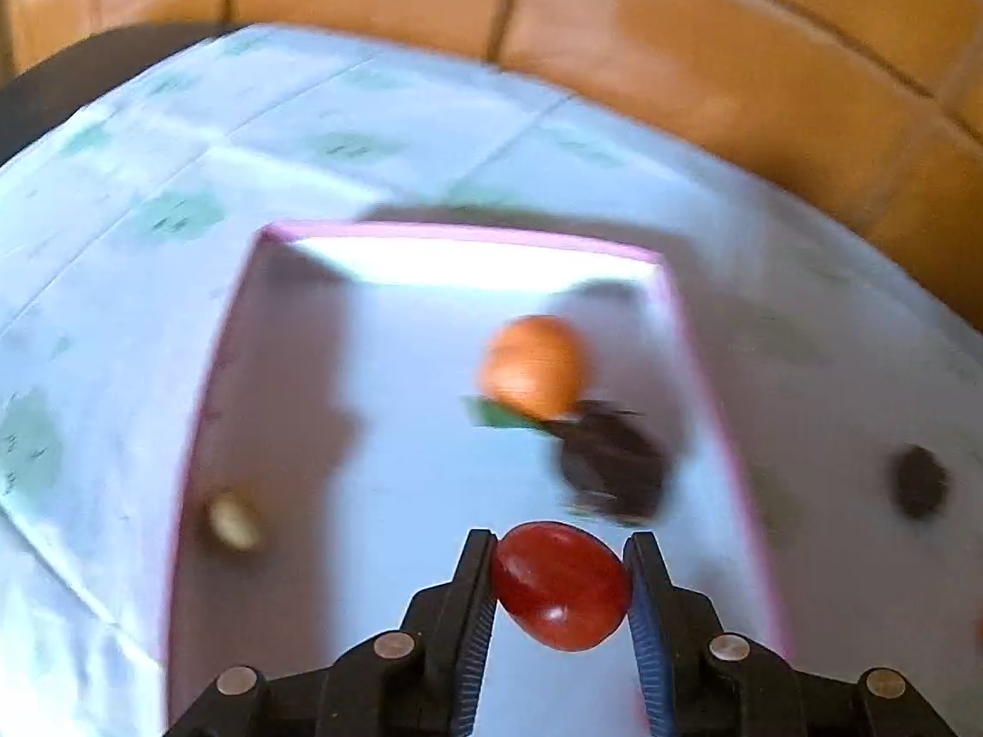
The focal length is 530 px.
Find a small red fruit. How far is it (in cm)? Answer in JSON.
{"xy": [561, 587], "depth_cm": 9.8}
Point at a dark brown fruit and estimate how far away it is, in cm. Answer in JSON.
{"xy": [612, 470], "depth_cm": 16.9}
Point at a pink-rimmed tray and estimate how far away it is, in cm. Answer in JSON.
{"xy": [469, 232], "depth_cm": 22.6}
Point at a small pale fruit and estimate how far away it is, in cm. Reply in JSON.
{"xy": [234, 523], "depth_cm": 13.3}
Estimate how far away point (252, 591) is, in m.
0.142
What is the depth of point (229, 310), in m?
0.167
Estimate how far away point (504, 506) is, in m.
0.185
